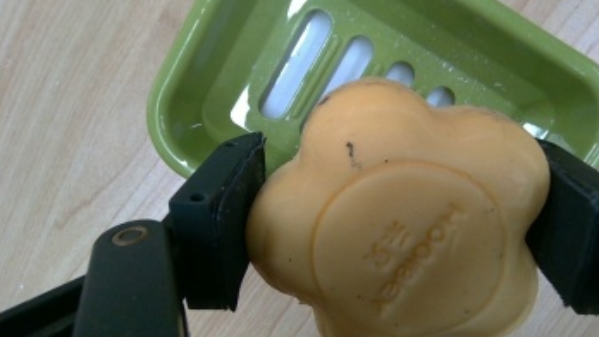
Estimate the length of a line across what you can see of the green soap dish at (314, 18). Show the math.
Physical size: about 12.0 cm
Opposite edges: (166, 62), (577, 52)
Apparent size = sqrt((577 - 166)^2 + (62 - 52)^2) = 411 px
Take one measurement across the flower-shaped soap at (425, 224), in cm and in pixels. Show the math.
Physical size: about 5.1 cm
Opposite edges: (253, 205), (523, 236)
Apparent size = sqrt((523 - 253)^2 + (236 - 205)^2) = 272 px
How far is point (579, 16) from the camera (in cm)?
14.1
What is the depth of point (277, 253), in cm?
6.7
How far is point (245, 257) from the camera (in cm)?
7.8
